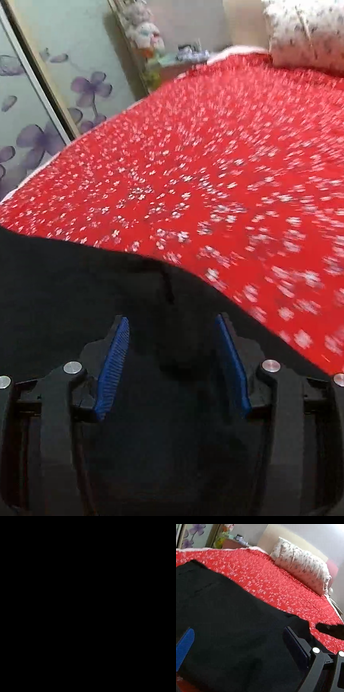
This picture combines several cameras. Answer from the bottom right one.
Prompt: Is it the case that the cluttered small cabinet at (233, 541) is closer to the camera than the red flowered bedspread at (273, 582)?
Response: no

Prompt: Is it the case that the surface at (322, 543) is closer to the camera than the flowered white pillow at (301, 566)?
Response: no

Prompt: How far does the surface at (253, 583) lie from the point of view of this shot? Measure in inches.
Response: Close to 15.7 in.

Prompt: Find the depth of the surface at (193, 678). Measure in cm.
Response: Its depth is about 7.8 cm.

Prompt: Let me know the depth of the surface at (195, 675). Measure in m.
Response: Depth: 0.079 m.

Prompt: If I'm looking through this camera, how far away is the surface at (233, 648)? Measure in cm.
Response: The depth is 12.7 cm.

